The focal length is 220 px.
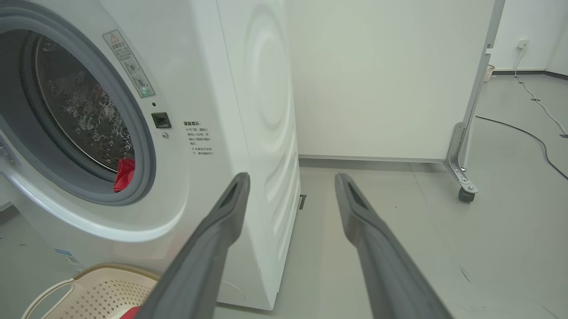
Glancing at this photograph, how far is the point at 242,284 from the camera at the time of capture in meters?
0.45

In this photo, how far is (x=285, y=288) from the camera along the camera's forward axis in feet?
1.84

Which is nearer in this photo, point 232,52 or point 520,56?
point 232,52

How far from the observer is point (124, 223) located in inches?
17.24

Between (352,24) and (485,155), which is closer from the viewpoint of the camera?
(352,24)

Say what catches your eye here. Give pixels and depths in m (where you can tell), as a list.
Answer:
- castor (466,194): 0.721 m
- cable (543,147)

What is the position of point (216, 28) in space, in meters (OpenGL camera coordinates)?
(-0.071, 0.161, -0.239)

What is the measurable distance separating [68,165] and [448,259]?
0.93 m

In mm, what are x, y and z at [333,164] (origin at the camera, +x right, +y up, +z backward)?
(248, 49, -1047)

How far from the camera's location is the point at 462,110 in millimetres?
736

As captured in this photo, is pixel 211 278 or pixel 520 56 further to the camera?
pixel 520 56

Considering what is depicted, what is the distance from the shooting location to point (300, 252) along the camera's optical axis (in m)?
0.65

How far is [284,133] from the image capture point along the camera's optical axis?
56.7 centimetres

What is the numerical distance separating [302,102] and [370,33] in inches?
12.16

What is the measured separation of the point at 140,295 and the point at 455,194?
3.385ft

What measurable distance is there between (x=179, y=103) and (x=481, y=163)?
1203 millimetres

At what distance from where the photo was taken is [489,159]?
942 mm

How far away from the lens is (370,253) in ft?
0.23
